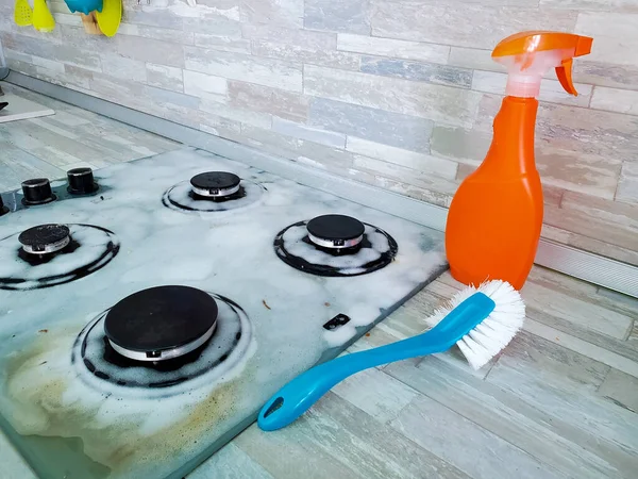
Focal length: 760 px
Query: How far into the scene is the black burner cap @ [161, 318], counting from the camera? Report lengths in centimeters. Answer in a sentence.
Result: The camera is separated from the black burner cap @ [161, 318] by 66 centimeters.
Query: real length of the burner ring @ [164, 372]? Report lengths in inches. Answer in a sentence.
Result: The object referred to as the burner ring @ [164, 372] is roughly 6 inches long.
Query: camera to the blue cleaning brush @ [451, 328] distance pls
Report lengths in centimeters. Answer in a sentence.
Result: From where the picture was taken, the blue cleaning brush @ [451, 328] is about 69 centimeters away.
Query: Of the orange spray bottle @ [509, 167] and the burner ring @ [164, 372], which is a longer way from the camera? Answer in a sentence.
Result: Ranking the orange spray bottle @ [509, 167] and the burner ring @ [164, 372] by depth, the farther comes out as the orange spray bottle.
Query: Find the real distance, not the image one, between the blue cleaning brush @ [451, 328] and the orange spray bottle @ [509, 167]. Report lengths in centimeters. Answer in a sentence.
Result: distance from the blue cleaning brush @ [451, 328] to the orange spray bottle @ [509, 167] is roughly 17 centimeters
